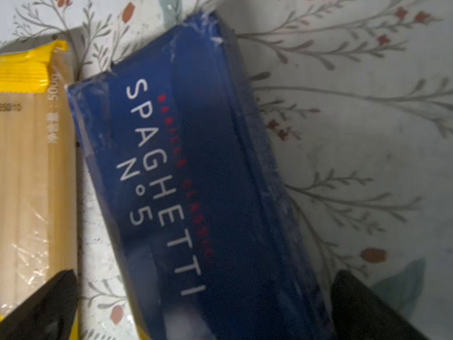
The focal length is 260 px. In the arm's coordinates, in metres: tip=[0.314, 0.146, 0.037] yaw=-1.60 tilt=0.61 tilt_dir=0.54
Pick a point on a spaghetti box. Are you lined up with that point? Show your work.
Spaghetti box: pixel (223, 291)
Going straight down, the gripper lands at: (201, 285)
Offset right in the image ≈ 0.011 m
Offset up in the image ≈ 0.005 m (measured parallel to the ground, though from here the point appears below the landing spot)
Image right, in the arm's axes = (cos(yaw), sin(yaw)) = (cos(-1.60), sin(-1.60)) = (-0.029, -1.000)
Image up, in the arm's axes = (-sin(yaw), cos(yaw)) = (1.000, -0.029)
Move = offset right * image right + offset up * image up = 0.011 * (-0.029, -1.000) + 0.005 * (1.000, -0.029) = (0.005, -0.011) m
Goal = tip + move = (0.314, 0.146) + (0.005, -0.011) = (0.319, 0.135) m
Length of the move = sqrt(0.005^2 + (-0.011)^2) = 0.012 m
Lined up (within 0.02 m)? 0.012 < 0.02, so yes
